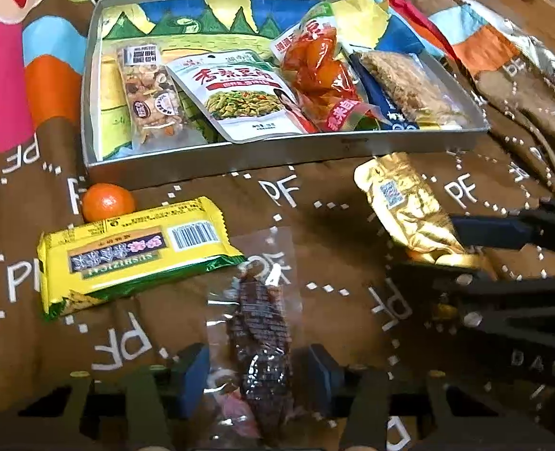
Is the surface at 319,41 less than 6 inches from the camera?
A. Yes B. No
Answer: B. No
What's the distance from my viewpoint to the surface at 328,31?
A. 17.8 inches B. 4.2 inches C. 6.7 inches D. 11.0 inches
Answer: D. 11.0 inches
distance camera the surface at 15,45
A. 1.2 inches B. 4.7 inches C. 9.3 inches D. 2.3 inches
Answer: C. 9.3 inches
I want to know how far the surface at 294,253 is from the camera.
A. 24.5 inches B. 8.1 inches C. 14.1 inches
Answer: B. 8.1 inches
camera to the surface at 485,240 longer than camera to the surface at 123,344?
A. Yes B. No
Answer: A. Yes
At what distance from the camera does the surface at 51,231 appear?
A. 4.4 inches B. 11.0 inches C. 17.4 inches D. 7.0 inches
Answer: D. 7.0 inches
